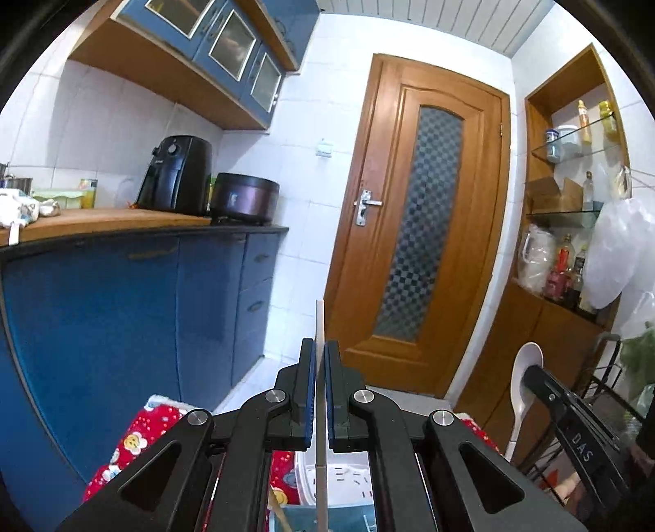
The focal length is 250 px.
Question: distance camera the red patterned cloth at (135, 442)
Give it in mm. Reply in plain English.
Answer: From the lens, the red patterned cloth at (135, 442) is about 211 mm away.

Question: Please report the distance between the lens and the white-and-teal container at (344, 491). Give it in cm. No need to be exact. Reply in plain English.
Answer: The white-and-teal container at (344, 491) is at a depth of 23 cm.

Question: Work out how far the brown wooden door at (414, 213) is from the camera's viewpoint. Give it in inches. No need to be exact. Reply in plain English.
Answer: The estimated depth of the brown wooden door at (414, 213) from the camera is 46 in.

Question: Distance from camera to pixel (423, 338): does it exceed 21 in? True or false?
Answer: true

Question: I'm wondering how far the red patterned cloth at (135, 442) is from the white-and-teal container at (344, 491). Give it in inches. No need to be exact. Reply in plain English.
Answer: The distance from the white-and-teal container at (344, 491) to the red patterned cloth at (135, 442) is 11 in.

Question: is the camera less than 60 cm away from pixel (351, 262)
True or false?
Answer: false

